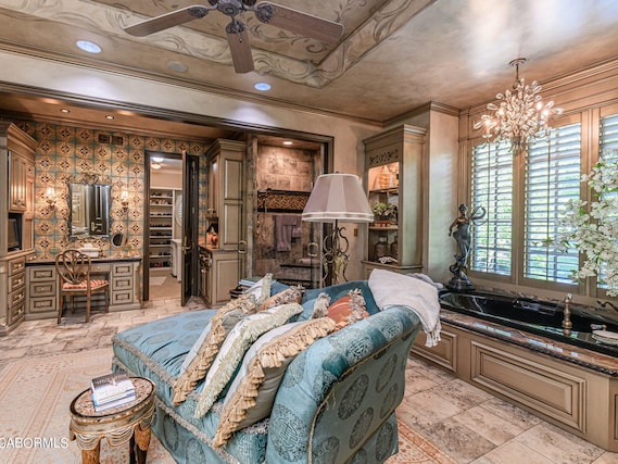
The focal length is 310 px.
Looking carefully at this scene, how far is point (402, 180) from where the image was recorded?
3879 mm

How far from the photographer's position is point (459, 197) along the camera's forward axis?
4119 mm

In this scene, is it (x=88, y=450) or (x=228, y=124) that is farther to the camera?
(x=228, y=124)

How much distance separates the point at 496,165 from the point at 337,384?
365 cm

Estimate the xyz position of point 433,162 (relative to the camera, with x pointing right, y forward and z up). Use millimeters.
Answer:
(1557, 3935, 873)

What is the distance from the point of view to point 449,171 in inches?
160

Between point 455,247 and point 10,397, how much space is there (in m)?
4.76

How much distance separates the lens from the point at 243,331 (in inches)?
52.6

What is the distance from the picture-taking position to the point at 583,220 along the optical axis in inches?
101

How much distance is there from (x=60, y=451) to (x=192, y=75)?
3.28m

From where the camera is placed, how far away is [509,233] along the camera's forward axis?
11.9 ft

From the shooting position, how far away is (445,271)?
4092 millimetres

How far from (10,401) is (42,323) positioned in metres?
2.31

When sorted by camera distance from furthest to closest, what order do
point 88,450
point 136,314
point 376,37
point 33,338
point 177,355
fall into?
point 136,314 > point 33,338 > point 376,37 > point 177,355 > point 88,450

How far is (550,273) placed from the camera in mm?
3288

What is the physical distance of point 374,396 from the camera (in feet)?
4.72

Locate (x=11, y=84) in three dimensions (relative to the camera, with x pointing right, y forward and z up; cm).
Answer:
(-261, 256, 129)

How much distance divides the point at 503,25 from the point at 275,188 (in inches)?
151

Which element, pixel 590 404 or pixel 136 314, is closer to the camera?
pixel 590 404

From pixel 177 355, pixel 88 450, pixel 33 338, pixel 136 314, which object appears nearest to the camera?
pixel 88 450

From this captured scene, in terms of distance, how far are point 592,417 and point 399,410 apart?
115 centimetres

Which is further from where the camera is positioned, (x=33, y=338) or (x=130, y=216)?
(x=130, y=216)

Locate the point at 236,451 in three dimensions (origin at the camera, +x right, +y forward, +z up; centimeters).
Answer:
(-30, 124, -90)
